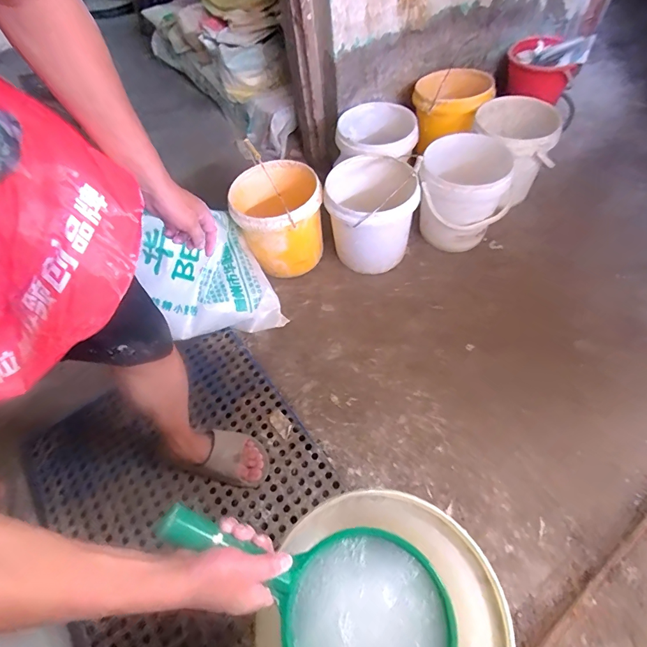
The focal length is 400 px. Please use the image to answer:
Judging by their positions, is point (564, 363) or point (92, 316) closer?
point (92, 316)

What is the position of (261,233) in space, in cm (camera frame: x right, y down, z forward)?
(-17.5, -25.3, 113.3)

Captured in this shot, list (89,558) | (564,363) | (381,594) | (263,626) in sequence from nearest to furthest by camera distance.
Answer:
(89,558), (381,594), (263,626), (564,363)

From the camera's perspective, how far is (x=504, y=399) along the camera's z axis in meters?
1.041

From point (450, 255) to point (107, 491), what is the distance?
1189mm

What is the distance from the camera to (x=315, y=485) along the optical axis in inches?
35.64

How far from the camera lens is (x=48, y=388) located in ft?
3.774

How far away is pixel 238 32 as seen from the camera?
1598 millimetres

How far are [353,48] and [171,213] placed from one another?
1.075 metres

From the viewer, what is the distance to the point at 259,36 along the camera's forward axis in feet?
5.242

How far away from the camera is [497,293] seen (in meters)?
1.264

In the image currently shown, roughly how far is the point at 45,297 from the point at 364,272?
927 millimetres

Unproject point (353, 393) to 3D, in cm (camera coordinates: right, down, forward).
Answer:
(7.9, 18.5, 106.9)

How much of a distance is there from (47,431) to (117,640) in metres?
0.554

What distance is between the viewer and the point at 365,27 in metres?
1.280

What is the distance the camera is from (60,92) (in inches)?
17.89

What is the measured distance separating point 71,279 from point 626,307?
1.377 m

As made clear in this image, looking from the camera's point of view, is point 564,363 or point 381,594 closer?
point 381,594

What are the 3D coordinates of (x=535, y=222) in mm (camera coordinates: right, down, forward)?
(710, -338, 1350)

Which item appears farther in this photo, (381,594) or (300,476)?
(300,476)

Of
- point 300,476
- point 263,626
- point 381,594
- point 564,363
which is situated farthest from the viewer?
point 564,363

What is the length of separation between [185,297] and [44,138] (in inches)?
23.66

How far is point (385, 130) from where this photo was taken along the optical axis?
1.400m
